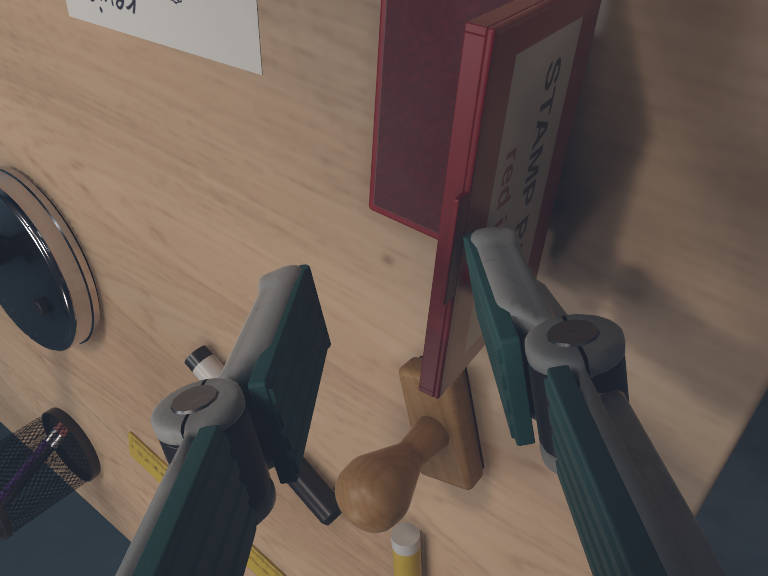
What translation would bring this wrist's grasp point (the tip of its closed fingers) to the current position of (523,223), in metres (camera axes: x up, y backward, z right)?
(0.028, -0.050, 0.041)

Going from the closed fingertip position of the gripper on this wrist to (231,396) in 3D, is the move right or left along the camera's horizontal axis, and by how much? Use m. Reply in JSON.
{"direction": "left", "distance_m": 0.030}

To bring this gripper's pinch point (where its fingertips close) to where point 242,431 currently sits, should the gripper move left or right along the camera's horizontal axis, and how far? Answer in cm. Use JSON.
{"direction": "left", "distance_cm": 2.8}

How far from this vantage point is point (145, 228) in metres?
0.444

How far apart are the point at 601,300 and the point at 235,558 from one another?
180 millimetres

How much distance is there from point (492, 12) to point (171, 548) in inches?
5.03

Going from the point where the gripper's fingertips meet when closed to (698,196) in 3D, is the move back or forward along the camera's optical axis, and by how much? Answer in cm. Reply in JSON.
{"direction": "forward", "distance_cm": 5.1}

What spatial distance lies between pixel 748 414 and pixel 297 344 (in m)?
0.170

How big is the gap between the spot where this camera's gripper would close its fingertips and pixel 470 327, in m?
0.050

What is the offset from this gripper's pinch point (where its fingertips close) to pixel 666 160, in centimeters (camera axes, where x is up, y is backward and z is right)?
(4.8, -5.2, 8.5)

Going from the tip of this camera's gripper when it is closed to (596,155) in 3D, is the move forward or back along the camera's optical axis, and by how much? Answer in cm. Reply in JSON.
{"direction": "forward", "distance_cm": 6.6}

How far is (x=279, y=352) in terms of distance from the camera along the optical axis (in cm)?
14.7

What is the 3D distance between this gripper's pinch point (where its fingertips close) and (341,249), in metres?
0.170

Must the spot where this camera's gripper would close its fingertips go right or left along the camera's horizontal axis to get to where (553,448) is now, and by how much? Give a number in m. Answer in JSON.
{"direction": "right", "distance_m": 0.028}

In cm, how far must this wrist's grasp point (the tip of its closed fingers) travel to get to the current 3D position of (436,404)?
15.4

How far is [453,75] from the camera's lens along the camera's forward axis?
24.5cm

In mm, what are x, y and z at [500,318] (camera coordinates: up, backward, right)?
(-6, -137, 22)

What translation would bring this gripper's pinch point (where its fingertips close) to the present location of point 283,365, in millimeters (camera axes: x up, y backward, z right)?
(-7, 27, -23)

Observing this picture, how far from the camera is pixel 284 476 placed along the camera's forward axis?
0.143 meters

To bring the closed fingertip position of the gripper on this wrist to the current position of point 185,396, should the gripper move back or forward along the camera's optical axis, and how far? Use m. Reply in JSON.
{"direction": "back", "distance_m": 0.040}
